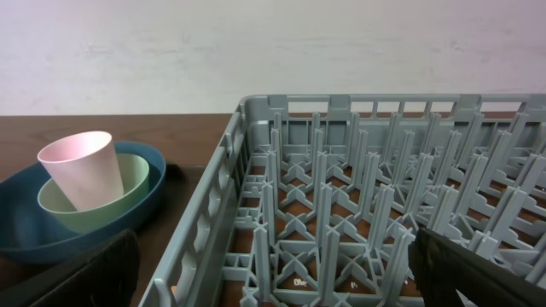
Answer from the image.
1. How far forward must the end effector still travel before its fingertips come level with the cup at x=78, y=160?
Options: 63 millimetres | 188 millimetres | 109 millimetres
188 millimetres
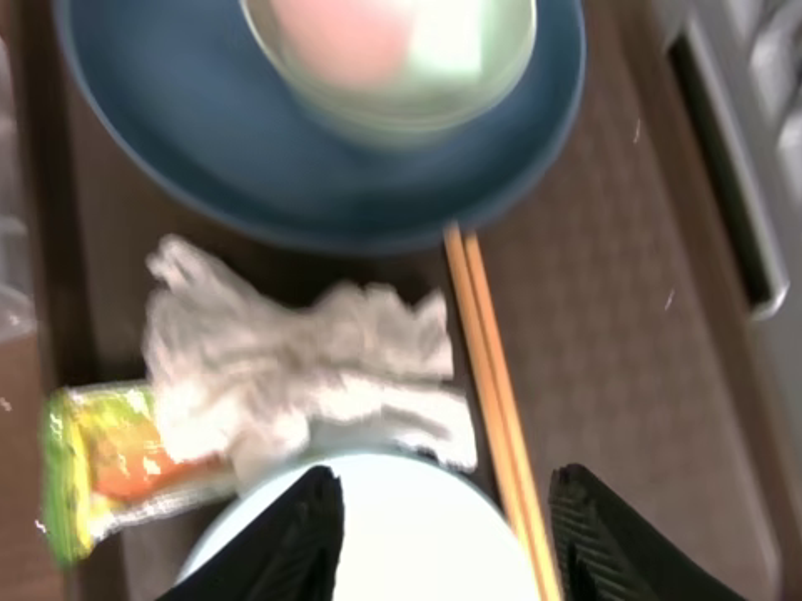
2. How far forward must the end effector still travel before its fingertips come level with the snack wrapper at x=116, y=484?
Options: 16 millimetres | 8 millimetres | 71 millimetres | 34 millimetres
71 millimetres
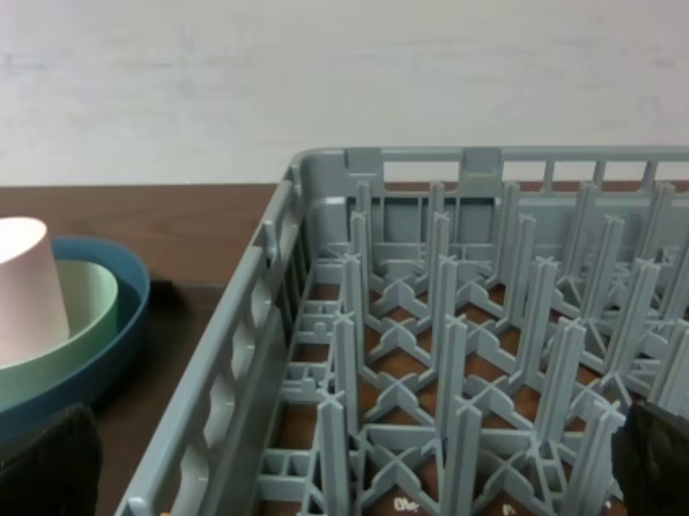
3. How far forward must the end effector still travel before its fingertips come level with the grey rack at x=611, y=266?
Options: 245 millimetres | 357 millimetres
245 millimetres
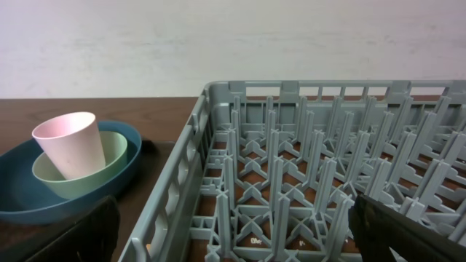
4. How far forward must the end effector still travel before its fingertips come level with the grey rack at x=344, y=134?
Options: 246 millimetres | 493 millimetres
246 millimetres
